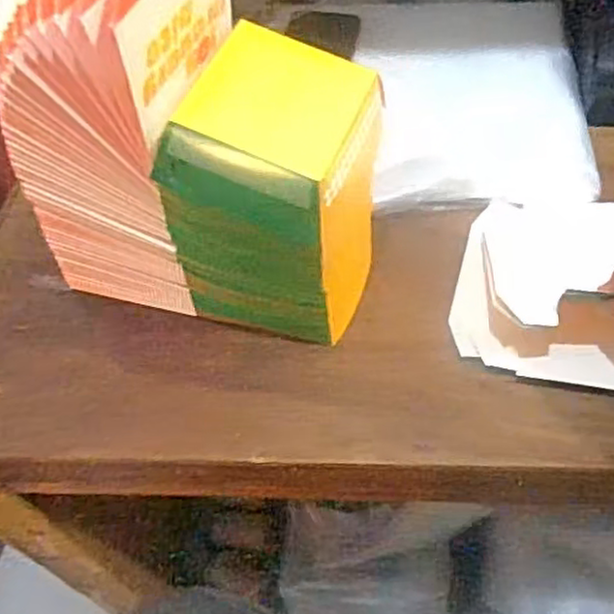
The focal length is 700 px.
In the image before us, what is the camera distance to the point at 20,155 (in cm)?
45.4

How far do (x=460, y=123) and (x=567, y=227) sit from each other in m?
0.14

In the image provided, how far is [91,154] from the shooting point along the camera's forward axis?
43.6 centimetres

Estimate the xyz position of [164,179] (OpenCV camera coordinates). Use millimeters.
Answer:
(-80, -75, 415)

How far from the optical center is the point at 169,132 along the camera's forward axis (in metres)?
0.39

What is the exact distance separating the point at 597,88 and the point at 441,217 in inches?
7.89

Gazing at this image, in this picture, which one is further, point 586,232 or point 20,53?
point 586,232

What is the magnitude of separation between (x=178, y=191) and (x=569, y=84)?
405 mm

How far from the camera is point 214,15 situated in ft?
1.35

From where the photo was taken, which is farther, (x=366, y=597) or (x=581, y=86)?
(x=366, y=597)

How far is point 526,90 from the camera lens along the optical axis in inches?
24.77

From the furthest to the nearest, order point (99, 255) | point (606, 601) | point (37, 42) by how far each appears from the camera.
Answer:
1. point (606, 601)
2. point (99, 255)
3. point (37, 42)

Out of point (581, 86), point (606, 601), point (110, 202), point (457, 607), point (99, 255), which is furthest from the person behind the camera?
point (457, 607)

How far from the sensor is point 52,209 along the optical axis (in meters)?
0.49

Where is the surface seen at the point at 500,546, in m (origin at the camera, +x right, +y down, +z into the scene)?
(0.235, 0.287, 0.825)

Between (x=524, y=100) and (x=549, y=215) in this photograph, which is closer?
(x=549, y=215)

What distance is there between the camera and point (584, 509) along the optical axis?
0.78 metres

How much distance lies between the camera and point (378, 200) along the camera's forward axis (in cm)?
55.2

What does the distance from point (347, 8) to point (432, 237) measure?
12.06 inches

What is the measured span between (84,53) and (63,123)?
6.9cm

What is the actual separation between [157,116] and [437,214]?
275 mm

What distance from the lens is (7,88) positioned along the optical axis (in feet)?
1.34

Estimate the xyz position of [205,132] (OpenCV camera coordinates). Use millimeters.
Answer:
(-54, -97, 389)
